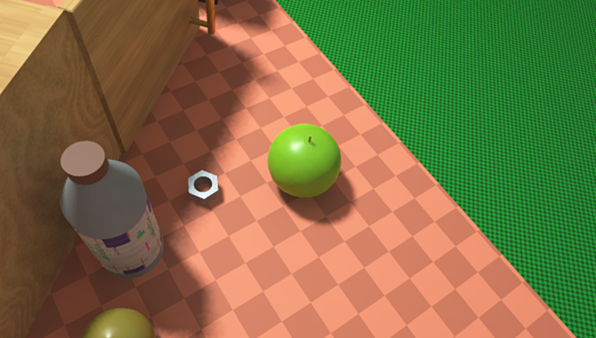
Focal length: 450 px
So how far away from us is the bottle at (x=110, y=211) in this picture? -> Close to 34.2 cm.
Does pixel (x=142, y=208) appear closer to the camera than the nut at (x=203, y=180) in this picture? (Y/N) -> Y
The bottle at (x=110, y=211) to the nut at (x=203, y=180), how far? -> Just about 17.5 cm.
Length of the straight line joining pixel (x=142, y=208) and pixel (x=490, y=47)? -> It's about 197.2 cm.
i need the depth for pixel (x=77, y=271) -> It's 44.9 cm away.
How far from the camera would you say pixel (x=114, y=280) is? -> 44.9 cm from the camera.
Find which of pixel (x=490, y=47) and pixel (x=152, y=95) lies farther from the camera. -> Pixel (x=490, y=47), by depth.
